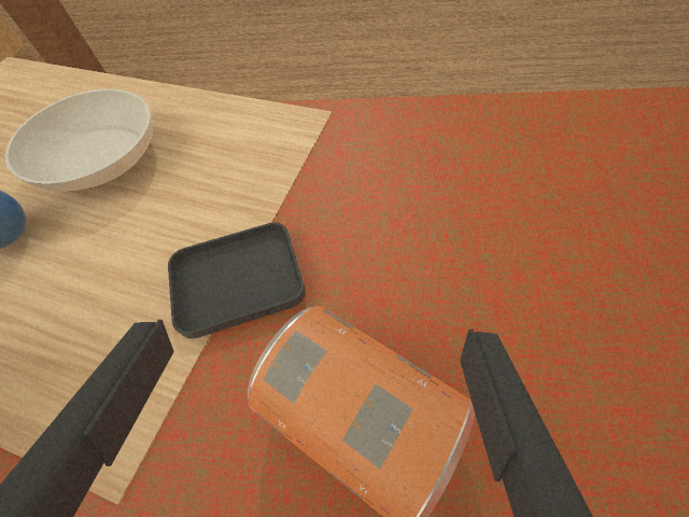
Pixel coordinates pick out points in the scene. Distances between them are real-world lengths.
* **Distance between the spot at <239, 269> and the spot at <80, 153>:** 24 centimetres
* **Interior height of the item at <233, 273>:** 1 centimetre
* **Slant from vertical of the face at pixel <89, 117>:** 48 deg
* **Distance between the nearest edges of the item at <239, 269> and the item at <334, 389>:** 3 centimetres
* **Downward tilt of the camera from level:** 58 deg
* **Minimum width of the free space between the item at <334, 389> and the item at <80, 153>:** 25 centimetres
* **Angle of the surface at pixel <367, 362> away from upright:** 63 deg
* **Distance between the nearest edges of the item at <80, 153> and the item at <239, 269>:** 11 centimetres
